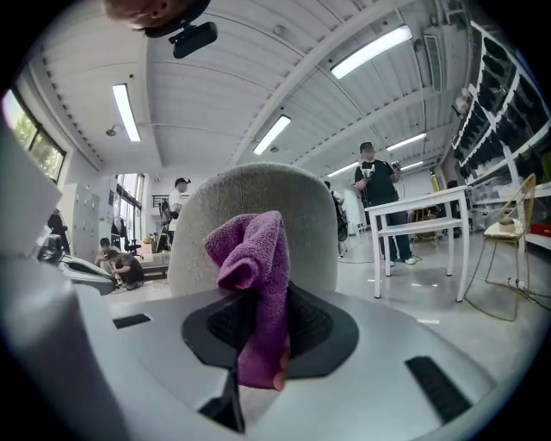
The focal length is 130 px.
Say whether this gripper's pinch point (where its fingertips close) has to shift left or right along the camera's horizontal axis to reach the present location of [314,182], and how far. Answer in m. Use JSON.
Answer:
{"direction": "right", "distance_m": 0.071}

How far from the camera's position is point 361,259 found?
6.771 feet

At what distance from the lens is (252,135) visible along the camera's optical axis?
2506mm

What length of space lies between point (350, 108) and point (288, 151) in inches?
69.37

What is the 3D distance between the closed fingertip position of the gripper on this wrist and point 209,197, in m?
0.13

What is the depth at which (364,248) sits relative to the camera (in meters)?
2.81

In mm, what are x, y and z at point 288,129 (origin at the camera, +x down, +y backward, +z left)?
(-2061, -2657, -312)

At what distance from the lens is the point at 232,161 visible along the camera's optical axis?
350.6 centimetres

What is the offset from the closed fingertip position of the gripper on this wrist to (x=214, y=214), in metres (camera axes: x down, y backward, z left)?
(-0.059, -0.063, 0.077)

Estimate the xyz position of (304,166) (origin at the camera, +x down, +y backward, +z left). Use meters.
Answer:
(-1.904, -4.514, -1.063)

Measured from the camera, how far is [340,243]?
251.1 centimetres

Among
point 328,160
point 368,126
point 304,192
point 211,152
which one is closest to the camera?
point 304,192

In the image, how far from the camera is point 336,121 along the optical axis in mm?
2404

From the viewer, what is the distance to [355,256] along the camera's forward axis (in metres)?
2.34

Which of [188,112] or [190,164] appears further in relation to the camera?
[190,164]

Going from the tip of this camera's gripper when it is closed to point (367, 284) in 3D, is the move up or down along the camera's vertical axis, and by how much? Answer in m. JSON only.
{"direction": "down", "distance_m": 0.696}

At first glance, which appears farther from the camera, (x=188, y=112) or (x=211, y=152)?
(x=211, y=152)

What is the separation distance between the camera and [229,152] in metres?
3.20

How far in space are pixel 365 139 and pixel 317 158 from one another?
64.93 inches

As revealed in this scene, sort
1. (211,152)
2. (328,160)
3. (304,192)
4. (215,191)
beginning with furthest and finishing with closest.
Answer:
(328,160) → (211,152) → (304,192) → (215,191)

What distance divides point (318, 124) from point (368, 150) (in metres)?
1.54

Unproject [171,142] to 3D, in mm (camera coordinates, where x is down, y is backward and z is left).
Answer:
(-1764, -2277, 2405)

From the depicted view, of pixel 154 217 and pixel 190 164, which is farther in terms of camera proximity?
pixel 154 217

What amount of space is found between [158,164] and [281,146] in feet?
11.12

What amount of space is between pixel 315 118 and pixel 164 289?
4365mm

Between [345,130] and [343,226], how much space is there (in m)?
2.42

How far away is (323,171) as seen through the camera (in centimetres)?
502.4
